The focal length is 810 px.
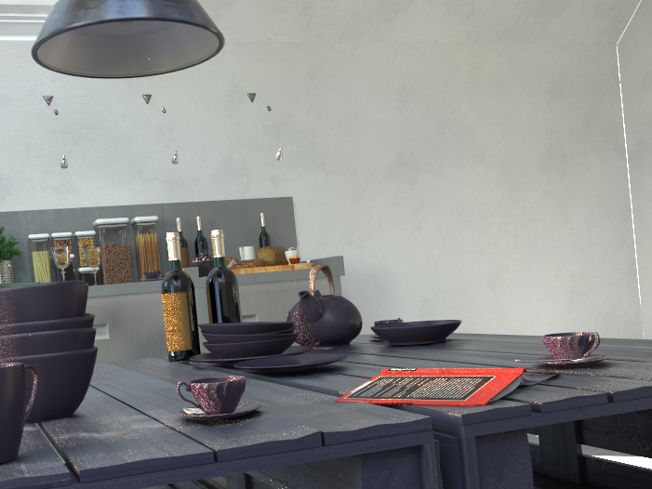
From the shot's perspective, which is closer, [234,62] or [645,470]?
[645,470]

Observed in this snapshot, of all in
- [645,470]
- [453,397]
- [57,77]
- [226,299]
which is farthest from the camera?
[57,77]

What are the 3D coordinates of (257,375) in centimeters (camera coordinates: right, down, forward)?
(-14, 27, 165)

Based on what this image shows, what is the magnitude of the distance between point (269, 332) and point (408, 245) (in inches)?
126

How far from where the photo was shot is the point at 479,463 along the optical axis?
1.03 m

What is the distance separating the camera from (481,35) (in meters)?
5.28

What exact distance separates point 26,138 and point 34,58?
250 cm

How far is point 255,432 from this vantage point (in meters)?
0.97

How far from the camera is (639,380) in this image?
120 cm

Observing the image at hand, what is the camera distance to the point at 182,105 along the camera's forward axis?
4459 mm

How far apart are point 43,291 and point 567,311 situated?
471 centimetres

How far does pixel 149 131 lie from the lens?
436cm

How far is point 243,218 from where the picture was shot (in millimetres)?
4540

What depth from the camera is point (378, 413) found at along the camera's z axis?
3.47ft

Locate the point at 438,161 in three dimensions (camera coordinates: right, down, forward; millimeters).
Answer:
(673, -496, 5123)

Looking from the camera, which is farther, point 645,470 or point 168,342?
point 168,342

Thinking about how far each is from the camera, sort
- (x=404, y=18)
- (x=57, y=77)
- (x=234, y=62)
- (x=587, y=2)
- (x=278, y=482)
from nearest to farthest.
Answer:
(x=278, y=482)
(x=57, y=77)
(x=234, y=62)
(x=404, y=18)
(x=587, y=2)

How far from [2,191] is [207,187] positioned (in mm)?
1105

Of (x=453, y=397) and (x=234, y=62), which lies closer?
(x=453, y=397)

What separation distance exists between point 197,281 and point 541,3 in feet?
9.52

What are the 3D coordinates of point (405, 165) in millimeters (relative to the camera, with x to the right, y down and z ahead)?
(471, -463, 5027)

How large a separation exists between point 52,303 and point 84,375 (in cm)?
12

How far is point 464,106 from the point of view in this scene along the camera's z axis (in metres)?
5.23
